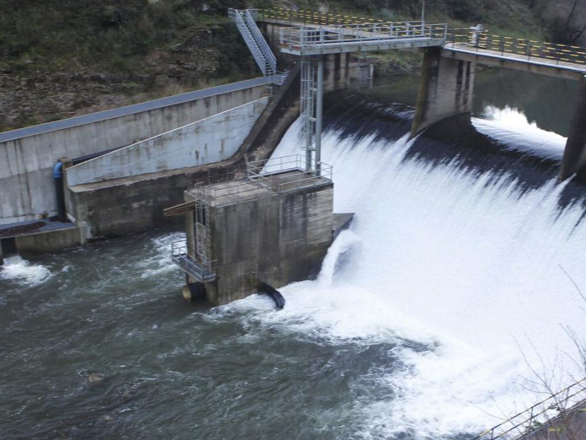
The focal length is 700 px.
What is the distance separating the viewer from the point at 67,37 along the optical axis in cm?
3638

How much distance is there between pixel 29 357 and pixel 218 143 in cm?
1481

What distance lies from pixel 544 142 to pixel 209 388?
1590 cm

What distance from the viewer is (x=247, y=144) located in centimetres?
3307

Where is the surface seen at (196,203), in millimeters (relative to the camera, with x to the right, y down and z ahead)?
(-3216, -543, 23354)

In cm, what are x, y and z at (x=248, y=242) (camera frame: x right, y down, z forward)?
(-153, 77, 2379)

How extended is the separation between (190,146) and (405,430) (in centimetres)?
1839

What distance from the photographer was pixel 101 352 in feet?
67.5

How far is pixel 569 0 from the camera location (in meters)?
61.8

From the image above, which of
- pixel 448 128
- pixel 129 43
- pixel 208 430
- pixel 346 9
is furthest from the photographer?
pixel 346 9

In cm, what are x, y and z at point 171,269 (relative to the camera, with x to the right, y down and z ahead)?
(-455, 187, 2609)

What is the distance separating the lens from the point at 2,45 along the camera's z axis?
114ft

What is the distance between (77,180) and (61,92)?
7845 mm

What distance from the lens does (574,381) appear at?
56.0ft

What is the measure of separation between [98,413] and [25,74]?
2180cm

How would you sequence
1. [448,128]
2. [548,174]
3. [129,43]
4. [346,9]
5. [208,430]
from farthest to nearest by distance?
[346,9], [129,43], [448,128], [548,174], [208,430]

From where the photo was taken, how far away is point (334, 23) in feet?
135

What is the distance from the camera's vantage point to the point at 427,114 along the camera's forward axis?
29.1m

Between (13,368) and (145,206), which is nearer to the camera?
(13,368)

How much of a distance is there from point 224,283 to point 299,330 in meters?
3.41

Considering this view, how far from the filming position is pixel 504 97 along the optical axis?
4451cm

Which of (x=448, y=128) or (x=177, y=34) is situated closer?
(x=448, y=128)

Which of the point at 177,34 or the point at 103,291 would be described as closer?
the point at 103,291
